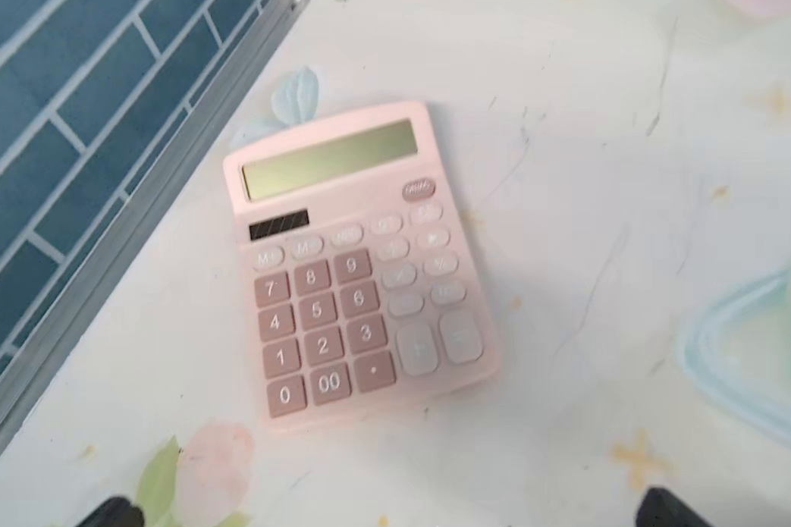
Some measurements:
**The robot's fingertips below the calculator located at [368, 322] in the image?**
yes

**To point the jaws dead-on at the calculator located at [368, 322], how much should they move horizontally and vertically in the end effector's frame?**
left: 0.4 in, down: 2.7 in

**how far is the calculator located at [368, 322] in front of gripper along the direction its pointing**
5.0 in

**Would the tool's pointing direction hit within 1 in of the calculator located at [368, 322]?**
no

